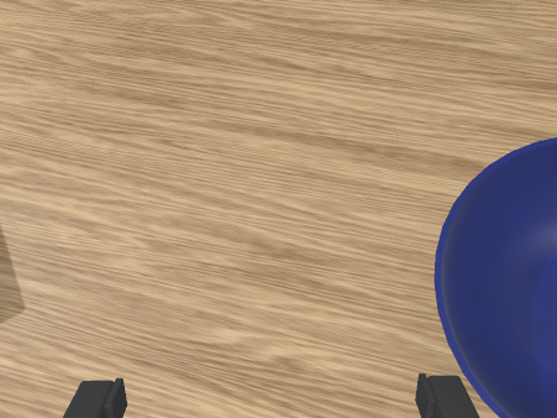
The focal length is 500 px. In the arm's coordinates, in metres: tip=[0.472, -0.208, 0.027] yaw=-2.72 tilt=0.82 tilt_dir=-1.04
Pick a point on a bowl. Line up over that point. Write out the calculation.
Bowl: at (534, 294)
Going straight down, the gripper lands at: (292, 405)
Error right in the image ≈ 0.126 m
Error up in the image ≈ 0.051 m
Image right, in the arm's axes = (cos(yaw), sin(yaw)) = (cos(-2.72), sin(-2.72)) = (-0.912, -0.409)
Image up, in the arm's axes = (-sin(yaw), cos(yaw)) = (0.409, -0.912)
Move = error right × image right + error up × image up = 0.126 × (-0.912, -0.409) + 0.051 × (0.409, -0.912) = (-0.094, -0.098) m
Target = tip + move = (0.472, -0.208) + (-0.094, -0.098) = (0.378, -0.306) m
Length of the move = √((-0.094)² + (-0.098)²) = 0.136 m
Already lined up (within 0.02 m)? 0.136 ≥ 0.02, so no
